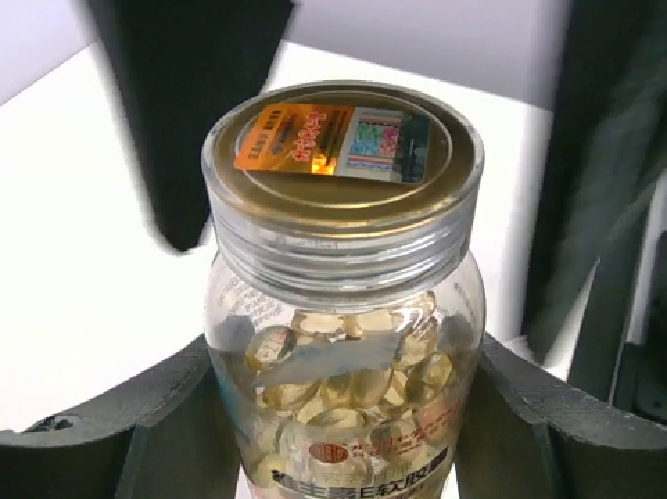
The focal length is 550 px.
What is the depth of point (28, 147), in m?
0.606
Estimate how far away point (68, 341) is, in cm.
44.6
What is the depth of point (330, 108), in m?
0.092
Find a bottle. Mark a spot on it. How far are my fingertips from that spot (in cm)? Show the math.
Where the fingertips would meet: pixel (348, 321), depth ≈ 14.9 cm
Bottle: pixel (345, 304), depth ≈ 8.3 cm
Ahead = object depth − fingertip depth = 8.3 − 14.9 = -6.6 cm
Right of the fingertips ≈ 0.0 cm
Down from the fingertips ≈ -1.0 cm
Total distance = √(ahead² + right² + down²) = √((-6.6)² + 0.0² + (-1.0)²) = 6.7 cm
